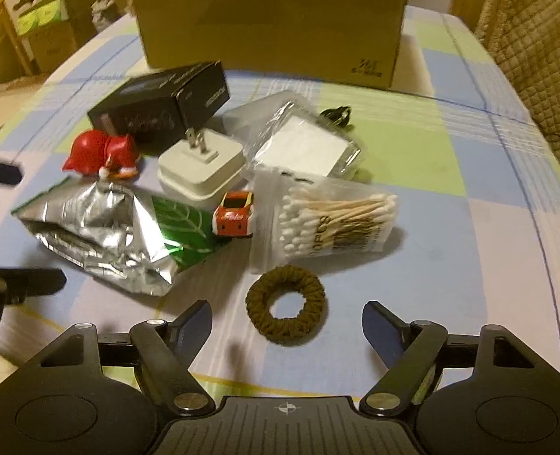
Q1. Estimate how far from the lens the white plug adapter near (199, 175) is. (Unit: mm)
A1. It's 201 mm away.

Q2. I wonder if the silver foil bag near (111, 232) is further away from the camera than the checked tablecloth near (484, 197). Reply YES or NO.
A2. NO

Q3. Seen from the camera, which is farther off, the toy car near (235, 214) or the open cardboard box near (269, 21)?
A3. The open cardboard box is further.

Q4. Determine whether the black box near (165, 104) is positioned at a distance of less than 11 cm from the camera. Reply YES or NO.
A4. NO

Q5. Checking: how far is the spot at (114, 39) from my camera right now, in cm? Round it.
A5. The spot at (114, 39) sits about 49 cm away.

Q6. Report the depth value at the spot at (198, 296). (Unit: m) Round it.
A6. It's about 0.20 m away.

